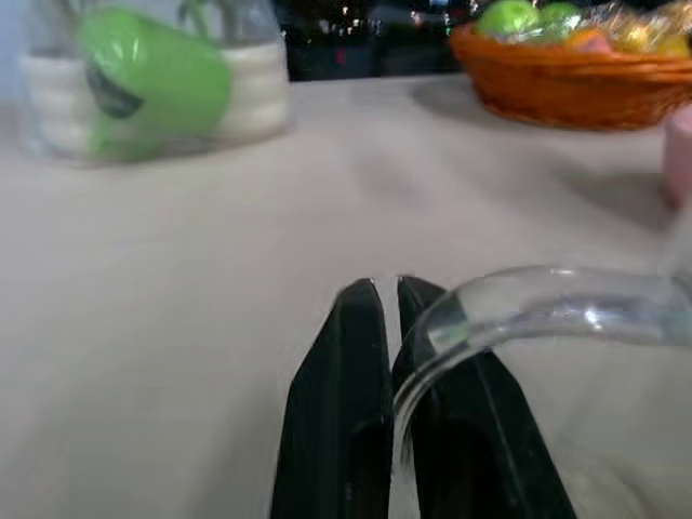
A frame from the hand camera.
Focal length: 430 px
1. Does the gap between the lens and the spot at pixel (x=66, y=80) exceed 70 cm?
nope
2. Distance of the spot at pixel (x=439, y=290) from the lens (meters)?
0.082 m
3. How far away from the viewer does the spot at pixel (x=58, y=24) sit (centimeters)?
26.9 cm
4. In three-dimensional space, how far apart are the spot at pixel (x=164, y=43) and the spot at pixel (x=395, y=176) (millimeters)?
170 mm
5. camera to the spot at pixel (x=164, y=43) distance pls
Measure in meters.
0.267 m
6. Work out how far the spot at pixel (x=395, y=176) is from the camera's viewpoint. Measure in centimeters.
29.5 cm
